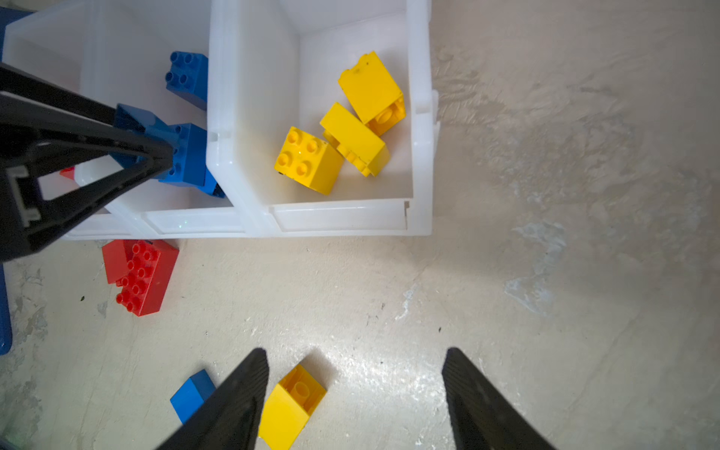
[request] After turning the picture upside down, would the yellow brick @ x=308, y=160 end up nearer the bottom edge than the blue lego @ x=196, y=389?
[reply] Yes.
[request] Should someone behind the camera, looking the same way, grab the blue lego @ x=196, y=389 with their left or right hand to avoid reaching across their body?
[reply] Left.
[request] From the camera's viewpoint, on which side of the blue lego @ x=196, y=389 is the yellow brick @ x=308, y=160 not located: left or right?
[reply] Left.
